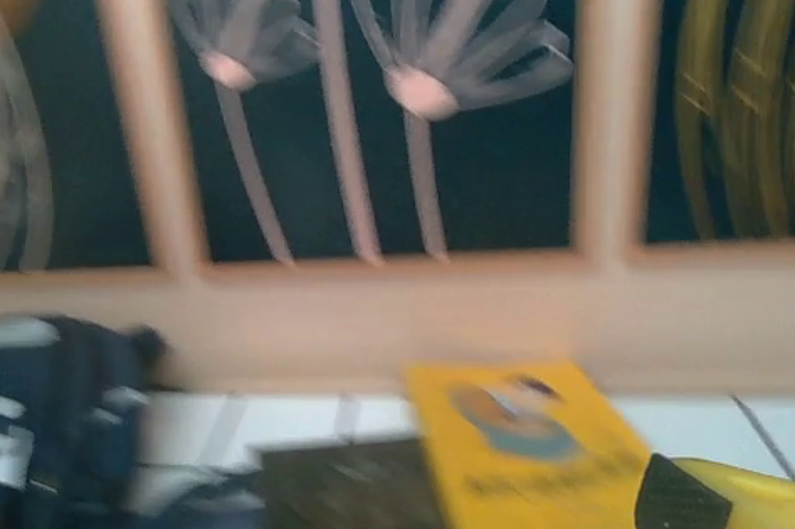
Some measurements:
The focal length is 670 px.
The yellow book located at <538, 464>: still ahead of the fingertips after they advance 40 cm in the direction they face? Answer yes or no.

No

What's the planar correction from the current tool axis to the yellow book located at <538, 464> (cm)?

16 cm right, 25 cm down

